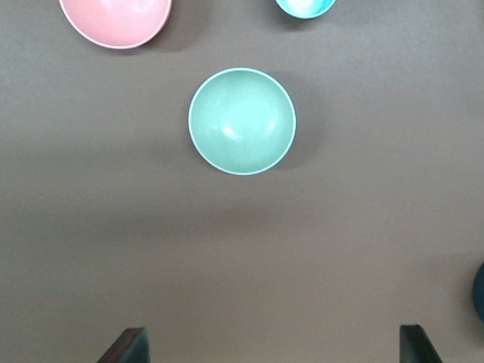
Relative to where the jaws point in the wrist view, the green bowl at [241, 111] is 99 millimeters up.
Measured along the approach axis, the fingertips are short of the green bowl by 433 millimeters.
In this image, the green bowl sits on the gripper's left.
